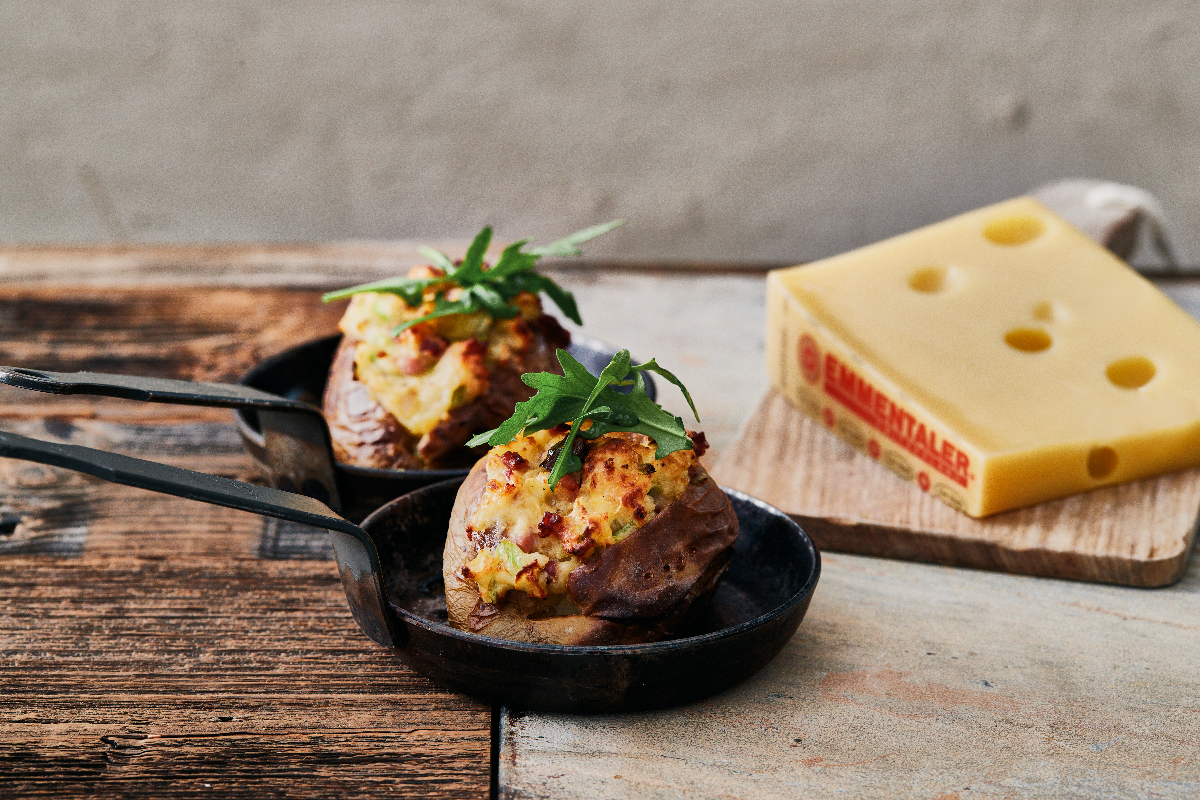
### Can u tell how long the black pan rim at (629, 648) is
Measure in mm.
My estimate is 112 mm.

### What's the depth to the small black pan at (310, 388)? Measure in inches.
About 25.1 in.

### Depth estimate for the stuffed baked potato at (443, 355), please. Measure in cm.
The depth is 56.0 cm.

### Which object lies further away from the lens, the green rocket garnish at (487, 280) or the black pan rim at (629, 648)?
It would be the green rocket garnish.

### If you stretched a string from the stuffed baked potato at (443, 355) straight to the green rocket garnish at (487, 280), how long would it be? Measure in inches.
Somewhere around 1.3 in.

